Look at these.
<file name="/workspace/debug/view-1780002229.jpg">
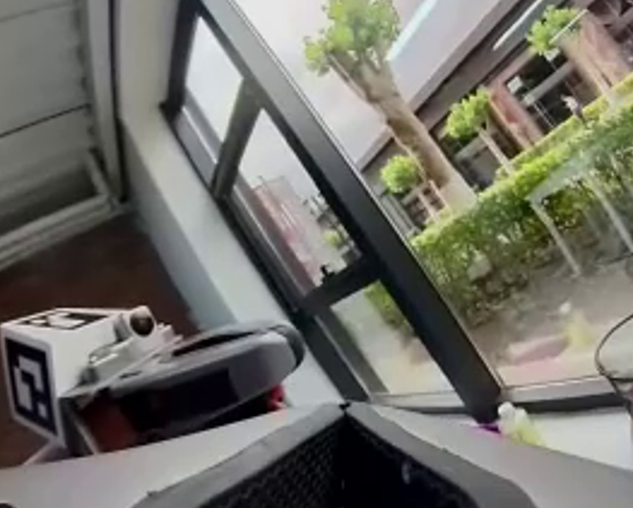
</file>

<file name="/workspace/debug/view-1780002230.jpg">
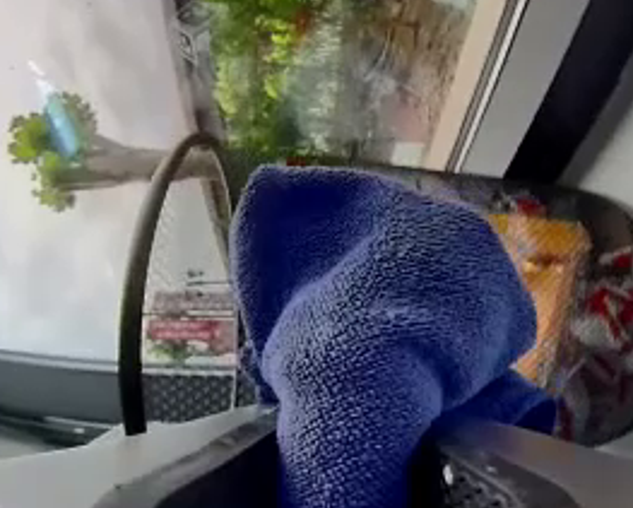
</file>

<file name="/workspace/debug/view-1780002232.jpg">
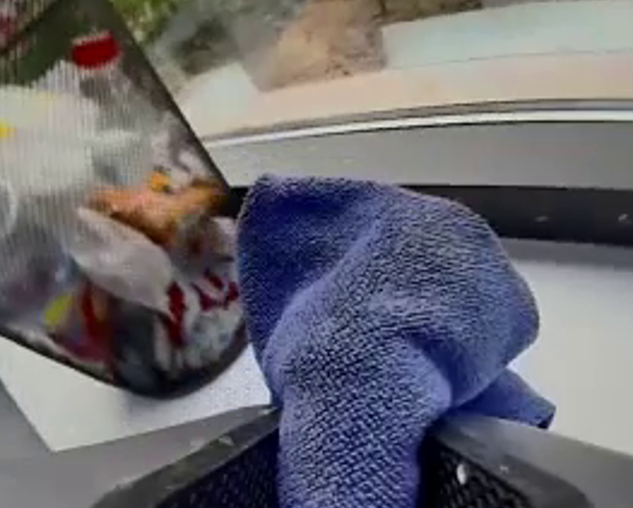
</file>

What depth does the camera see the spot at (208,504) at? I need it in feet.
0.2
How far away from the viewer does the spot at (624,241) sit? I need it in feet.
0.6
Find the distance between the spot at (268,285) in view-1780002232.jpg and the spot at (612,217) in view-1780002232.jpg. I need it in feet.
0.7
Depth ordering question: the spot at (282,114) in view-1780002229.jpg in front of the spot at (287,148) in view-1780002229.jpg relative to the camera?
Yep.
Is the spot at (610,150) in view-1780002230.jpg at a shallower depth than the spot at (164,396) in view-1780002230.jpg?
Yep.
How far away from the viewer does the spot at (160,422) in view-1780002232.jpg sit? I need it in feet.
0.8
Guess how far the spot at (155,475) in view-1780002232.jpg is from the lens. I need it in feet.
0.2
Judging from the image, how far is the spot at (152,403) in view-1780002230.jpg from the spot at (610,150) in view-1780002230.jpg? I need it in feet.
2.7
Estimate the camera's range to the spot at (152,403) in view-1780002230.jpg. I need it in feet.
2.3
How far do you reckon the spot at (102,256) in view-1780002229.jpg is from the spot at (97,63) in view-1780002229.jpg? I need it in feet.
4.3
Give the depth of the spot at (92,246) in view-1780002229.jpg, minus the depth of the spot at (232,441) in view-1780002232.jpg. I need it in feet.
7.2
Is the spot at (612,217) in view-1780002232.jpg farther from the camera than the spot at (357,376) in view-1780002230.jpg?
Yep.
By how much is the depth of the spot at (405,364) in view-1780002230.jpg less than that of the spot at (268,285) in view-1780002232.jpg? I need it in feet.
0.1
